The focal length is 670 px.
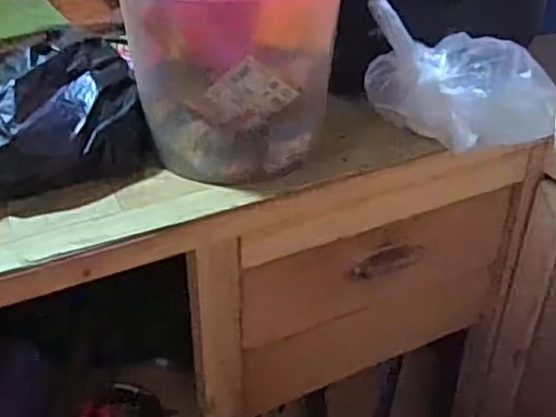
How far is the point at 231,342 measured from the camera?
83.9 cm

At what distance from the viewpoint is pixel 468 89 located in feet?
2.431

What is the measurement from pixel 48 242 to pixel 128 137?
0.151 m

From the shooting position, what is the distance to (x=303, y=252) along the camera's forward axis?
82.1 cm

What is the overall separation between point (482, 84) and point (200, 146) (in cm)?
31.6

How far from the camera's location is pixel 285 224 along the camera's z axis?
2.535 ft

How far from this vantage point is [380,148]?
83.0cm

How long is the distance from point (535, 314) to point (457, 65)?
18.35 inches

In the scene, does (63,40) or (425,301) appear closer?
(63,40)

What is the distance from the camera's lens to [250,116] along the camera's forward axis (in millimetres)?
703

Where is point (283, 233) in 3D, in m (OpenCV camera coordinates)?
(0.005, 0.028, 0.781)

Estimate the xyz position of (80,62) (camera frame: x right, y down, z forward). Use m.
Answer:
(-0.225, -0.166, 0.747)

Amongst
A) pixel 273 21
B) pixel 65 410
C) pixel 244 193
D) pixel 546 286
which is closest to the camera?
pixel 273 21

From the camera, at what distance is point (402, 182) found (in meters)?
0.834

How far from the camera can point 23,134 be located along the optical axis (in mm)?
686

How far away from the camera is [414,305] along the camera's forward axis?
103.0cm

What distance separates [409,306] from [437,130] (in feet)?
1.144

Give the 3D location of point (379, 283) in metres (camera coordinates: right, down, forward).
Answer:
(0.142, 0.103, 0.968)

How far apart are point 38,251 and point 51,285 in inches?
1.39

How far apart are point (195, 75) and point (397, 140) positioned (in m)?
0.292

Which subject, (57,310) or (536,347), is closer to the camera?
(57,310)

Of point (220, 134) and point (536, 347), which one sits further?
point (536, 347)

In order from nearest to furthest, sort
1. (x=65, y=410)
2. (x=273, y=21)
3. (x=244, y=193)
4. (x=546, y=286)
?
(x=273, y=21), (x=244, y=193), (x=65, y=410), (x=546, y=286)
